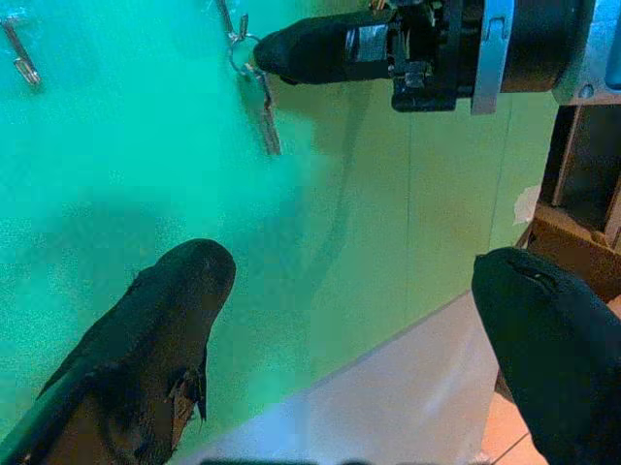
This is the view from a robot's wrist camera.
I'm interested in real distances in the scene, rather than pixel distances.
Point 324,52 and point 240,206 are 10.6 centimeters apart.
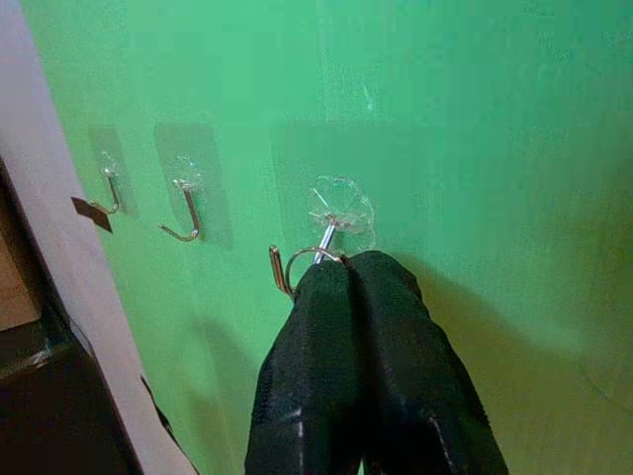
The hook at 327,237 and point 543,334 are 6.0 centimeters apart.
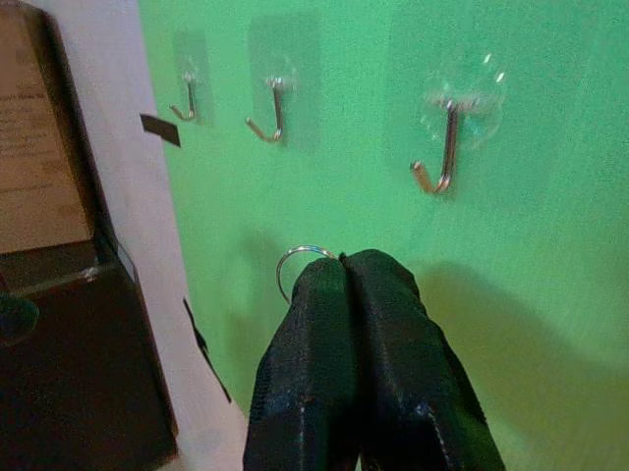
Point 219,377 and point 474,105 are 38.5 centimeters apart.
